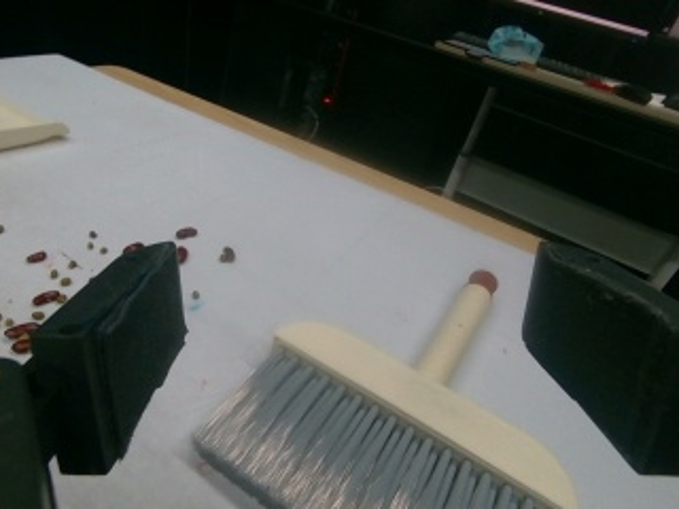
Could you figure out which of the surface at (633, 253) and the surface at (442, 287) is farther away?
surface at (633, 253)
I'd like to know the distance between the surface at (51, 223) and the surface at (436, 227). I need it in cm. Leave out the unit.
32.4
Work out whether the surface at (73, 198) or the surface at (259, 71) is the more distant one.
surface at (259, 71)
